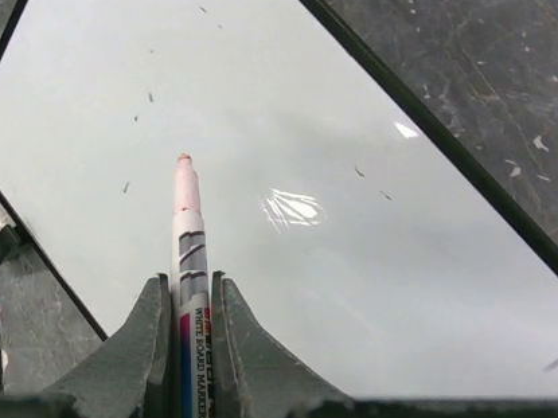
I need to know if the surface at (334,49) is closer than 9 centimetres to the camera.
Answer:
no
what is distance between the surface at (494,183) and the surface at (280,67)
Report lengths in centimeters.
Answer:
8.7 centimetres
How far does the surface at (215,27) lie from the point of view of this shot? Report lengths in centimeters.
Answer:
23.4 centimetres
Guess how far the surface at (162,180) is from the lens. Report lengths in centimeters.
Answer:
26.8 centimetres
